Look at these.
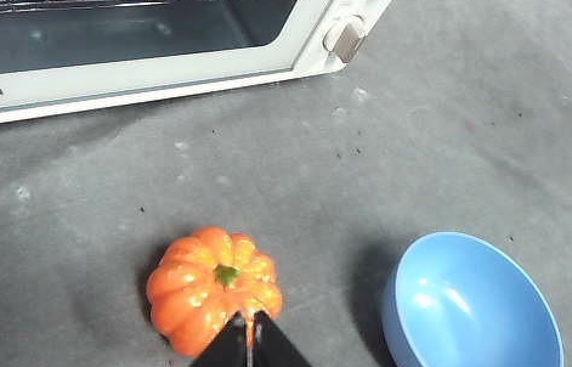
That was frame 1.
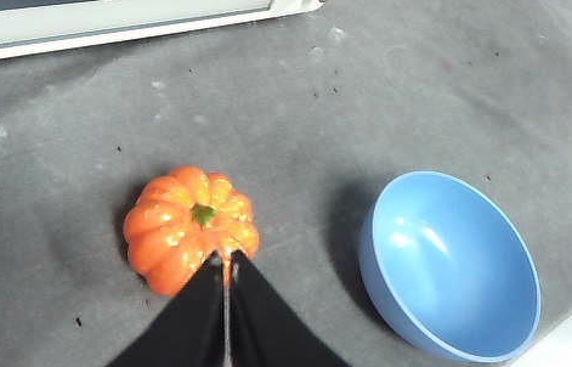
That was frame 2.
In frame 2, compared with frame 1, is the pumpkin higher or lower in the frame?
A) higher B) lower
A
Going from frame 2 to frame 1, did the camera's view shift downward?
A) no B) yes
A
